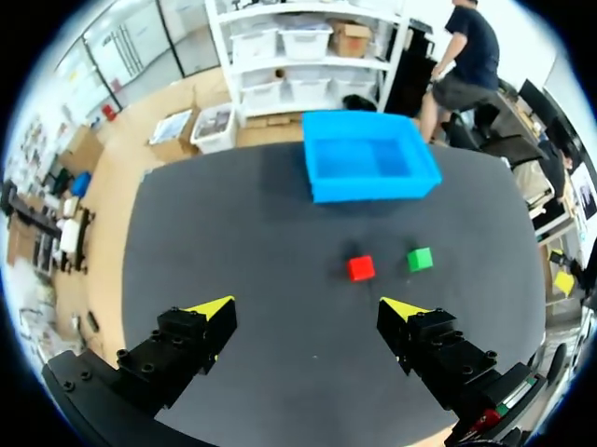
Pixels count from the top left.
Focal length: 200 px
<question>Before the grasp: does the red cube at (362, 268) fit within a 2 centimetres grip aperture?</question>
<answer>no</answer>
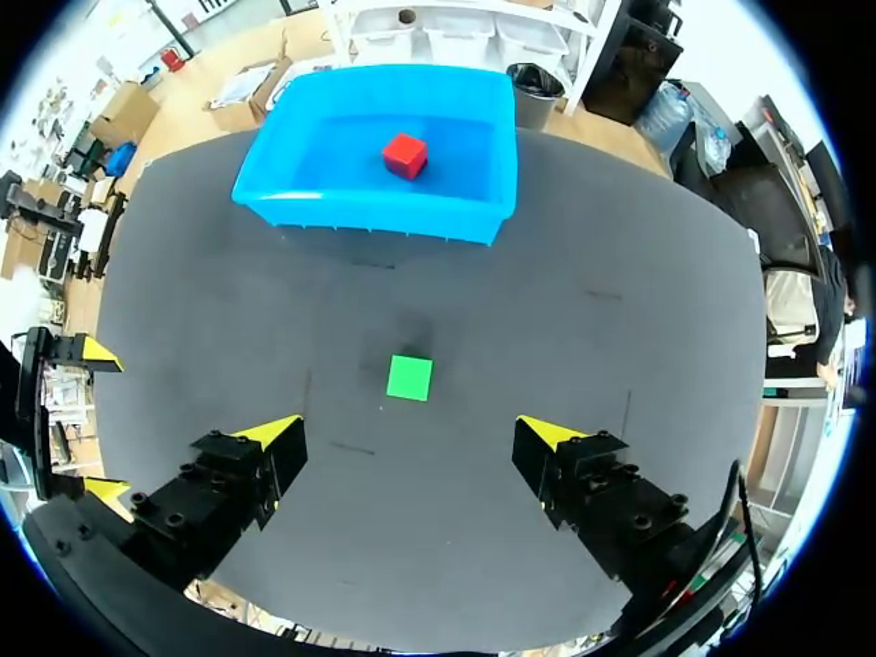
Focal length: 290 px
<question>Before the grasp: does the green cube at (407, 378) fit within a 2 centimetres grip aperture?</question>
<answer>no</answer>
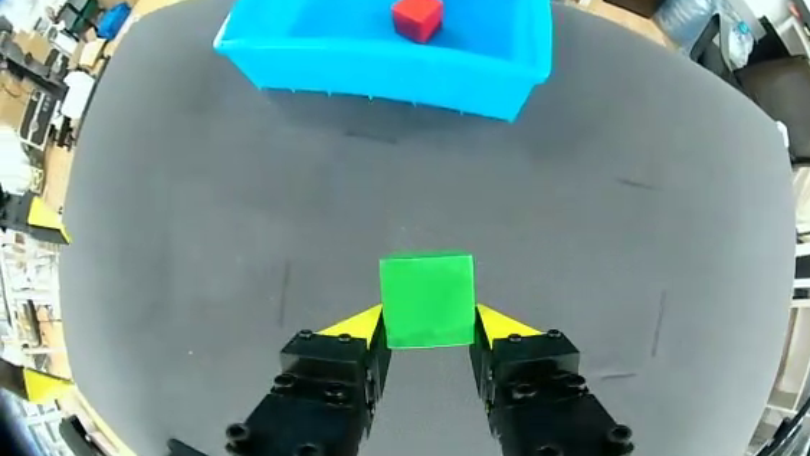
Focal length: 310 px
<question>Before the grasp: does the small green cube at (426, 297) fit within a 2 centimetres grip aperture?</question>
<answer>no</answer>
